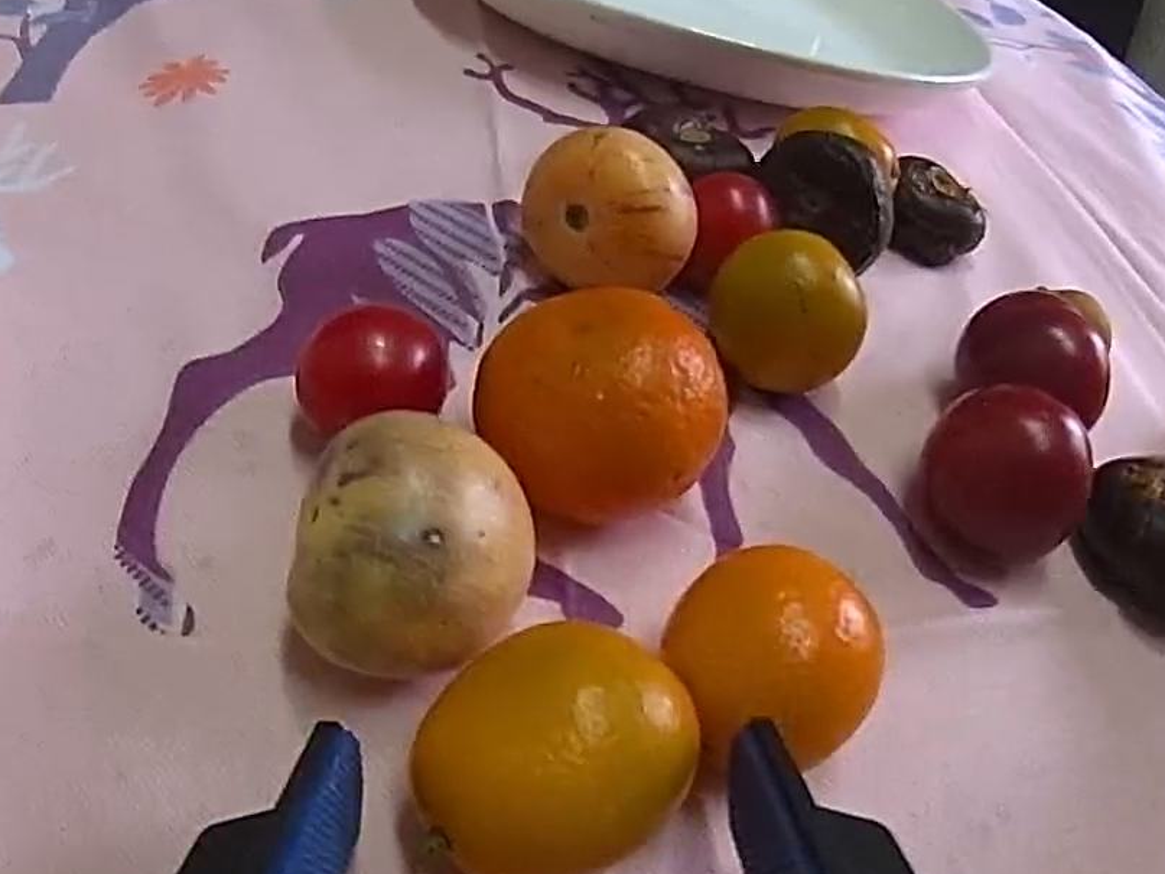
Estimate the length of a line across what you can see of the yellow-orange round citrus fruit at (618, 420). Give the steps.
Real span: about 4.3 cm
Endpoints: (534, 305), (675, 498)
Apparent span = sqrt((675 - 534)^2 + (498 - 305)^2) = 239 px
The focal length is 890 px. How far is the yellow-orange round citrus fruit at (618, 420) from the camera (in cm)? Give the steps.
Distance from the camera = focal length * real span / apparent span = 890 * 4.3 / 239 = 16.0 cm
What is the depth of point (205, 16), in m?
0.29
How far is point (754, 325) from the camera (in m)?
0.19
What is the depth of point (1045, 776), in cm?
14.8
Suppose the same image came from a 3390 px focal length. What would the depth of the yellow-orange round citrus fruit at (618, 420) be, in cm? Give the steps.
Distance from the camera = focal length * real span / apparent span = 3390 * 4.3 / 239 = 61.0 cm
